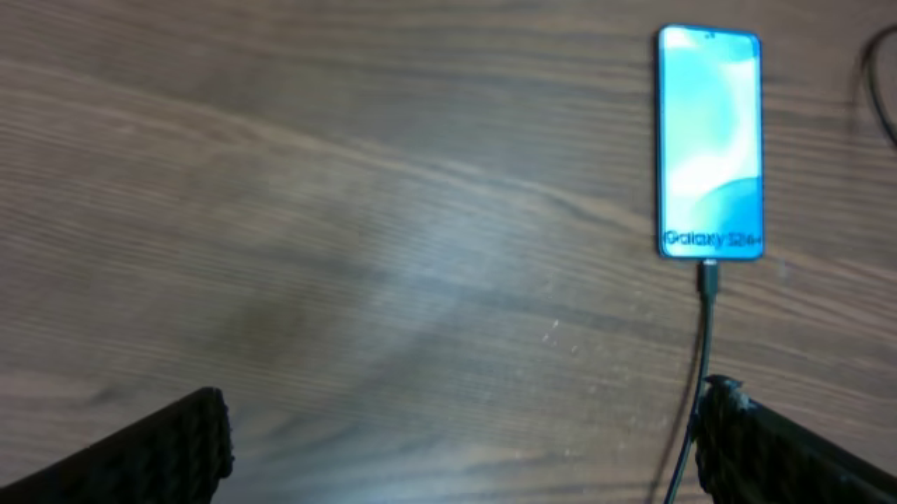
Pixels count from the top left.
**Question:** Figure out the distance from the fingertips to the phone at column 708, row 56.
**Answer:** 0.320 metres.

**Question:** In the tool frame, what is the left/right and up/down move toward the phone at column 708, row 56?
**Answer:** Right by 0.175 metres / up by 0.057 metres.

